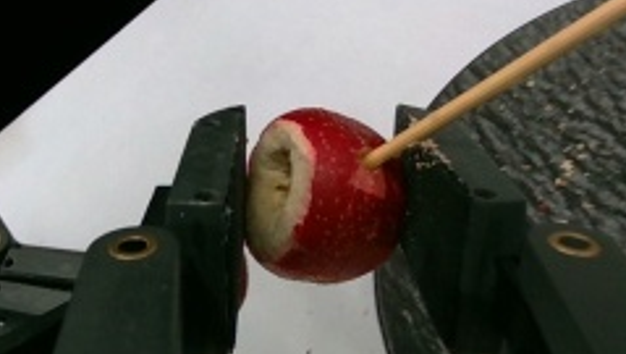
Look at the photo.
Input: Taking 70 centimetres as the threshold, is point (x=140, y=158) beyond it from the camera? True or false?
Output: false
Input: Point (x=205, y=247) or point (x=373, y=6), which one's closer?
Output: point (x=205, y=247)
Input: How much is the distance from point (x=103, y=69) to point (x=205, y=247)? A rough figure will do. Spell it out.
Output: forty-one centimetres
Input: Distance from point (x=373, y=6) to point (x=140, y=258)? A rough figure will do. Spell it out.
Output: twenty-nine centimetres
